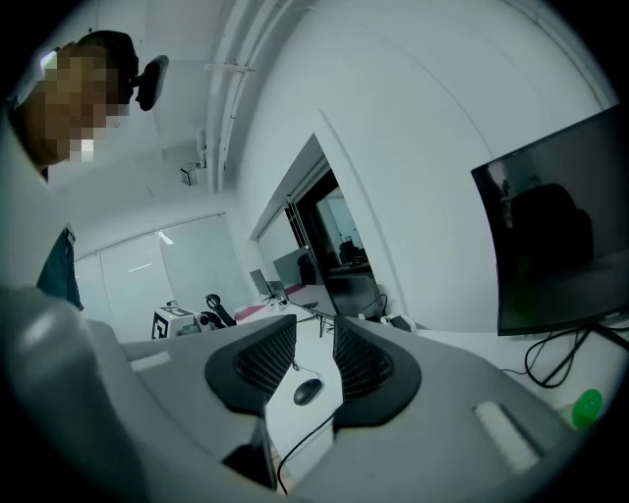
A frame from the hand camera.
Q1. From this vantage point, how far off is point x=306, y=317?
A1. 1.004 meters

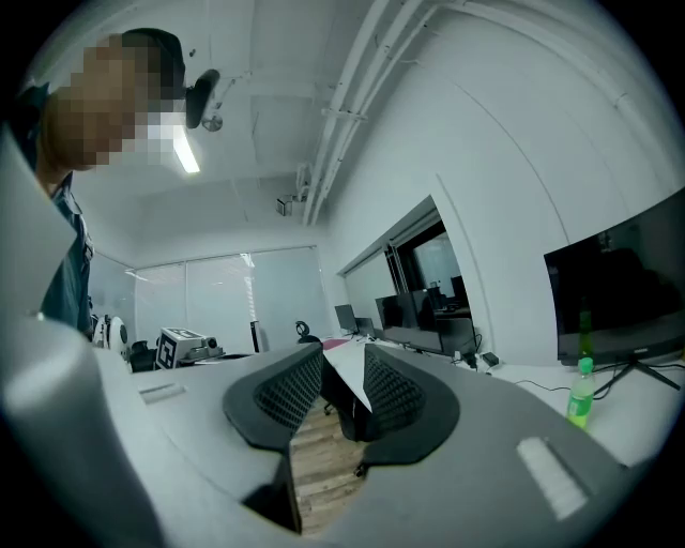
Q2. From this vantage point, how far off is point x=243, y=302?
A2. 2.412 meters

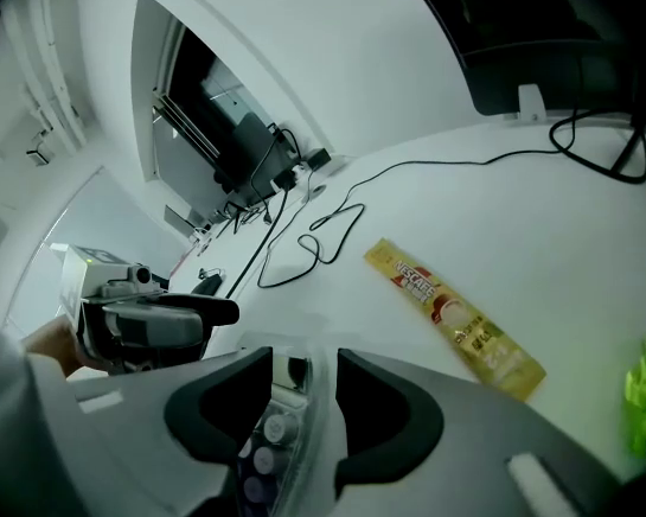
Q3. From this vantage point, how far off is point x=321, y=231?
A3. 0.257 meters

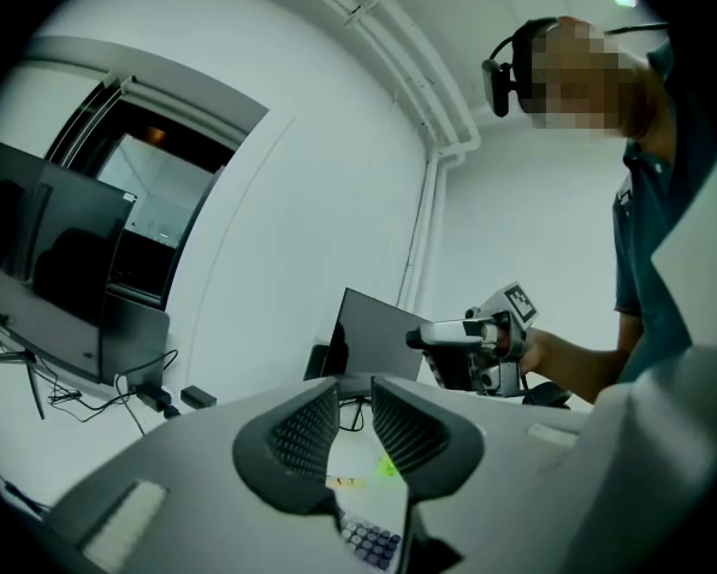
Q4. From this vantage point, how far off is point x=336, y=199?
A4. 0.790 meters

